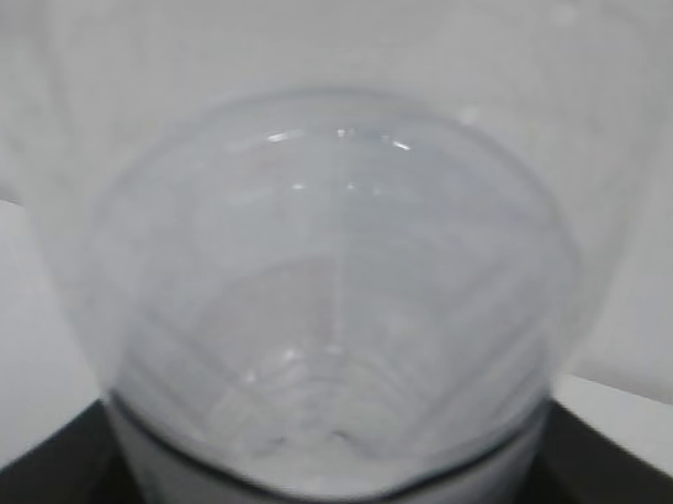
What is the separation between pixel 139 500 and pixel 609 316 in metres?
0.452

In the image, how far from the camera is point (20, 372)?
0.383 meters

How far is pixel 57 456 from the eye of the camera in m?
0.078

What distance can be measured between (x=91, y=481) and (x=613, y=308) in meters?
0.461

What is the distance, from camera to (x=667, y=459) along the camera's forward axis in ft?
1.355

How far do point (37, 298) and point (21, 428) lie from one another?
0.126 meters

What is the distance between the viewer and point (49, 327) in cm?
42.2

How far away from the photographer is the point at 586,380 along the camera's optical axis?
0.470 meters

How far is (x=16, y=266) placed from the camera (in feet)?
1.548

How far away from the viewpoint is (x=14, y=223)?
52.3 centimetres

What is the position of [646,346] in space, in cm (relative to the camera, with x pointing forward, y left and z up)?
(47.5, -23.7, -7.2)

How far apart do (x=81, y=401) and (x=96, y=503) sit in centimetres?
33.5

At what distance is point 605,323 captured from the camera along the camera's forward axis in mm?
474

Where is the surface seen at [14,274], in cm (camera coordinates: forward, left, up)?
(46.4, 24.8, -1.7)

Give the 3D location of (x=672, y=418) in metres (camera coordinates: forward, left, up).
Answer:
(0.448, -0.241, -0.119)

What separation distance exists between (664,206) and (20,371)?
1.433 feet

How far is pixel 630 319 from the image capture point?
46.7 cm
